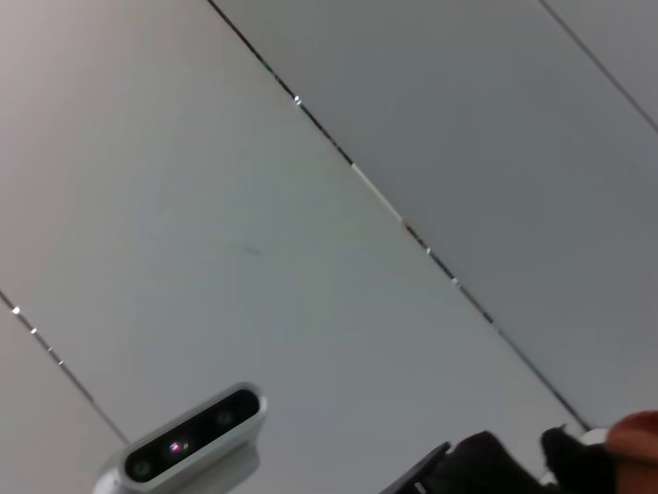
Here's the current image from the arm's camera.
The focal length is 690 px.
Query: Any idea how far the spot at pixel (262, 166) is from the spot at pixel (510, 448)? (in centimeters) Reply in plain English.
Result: The Euclidean distance from the spot at pixel (262, 166) to the spot at pixel (510, 448) measures 45.6 centimeters.
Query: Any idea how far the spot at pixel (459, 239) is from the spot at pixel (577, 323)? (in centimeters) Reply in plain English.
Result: The Euclidean distance from the spot at pixel (459, 239) to the spot at pixel (577, 323) measures 15.8 centimeters.
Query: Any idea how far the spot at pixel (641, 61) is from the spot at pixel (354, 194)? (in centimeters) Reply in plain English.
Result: The Euclidean distance from the spot at pixel (641, 61) to the spot at pixel (354, 194) measures 43.6 centimeters.
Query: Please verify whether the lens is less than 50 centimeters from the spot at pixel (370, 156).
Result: No.
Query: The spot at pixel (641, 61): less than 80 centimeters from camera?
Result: Yes.
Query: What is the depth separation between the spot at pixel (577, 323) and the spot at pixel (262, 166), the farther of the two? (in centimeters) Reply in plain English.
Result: The camera's distance to the spot at pixel (262, 166) is greater than its distance to the spot at pixel (577, 323) by 12.4 centimeters.
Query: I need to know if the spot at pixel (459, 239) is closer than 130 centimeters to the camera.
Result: Yes.
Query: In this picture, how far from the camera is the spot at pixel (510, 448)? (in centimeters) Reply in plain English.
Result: The picture puts the spot at pixel (510, 448) at a depth of 83.7 centimeters.
